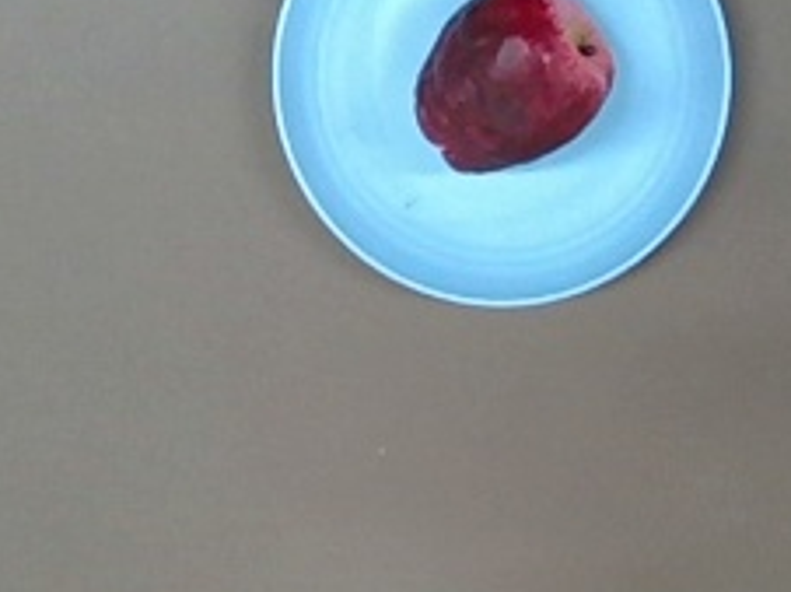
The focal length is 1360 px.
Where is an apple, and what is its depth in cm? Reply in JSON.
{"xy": [516, 71], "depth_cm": 53.5}
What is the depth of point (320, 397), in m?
0.649
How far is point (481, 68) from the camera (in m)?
0.540
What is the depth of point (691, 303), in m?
0.628
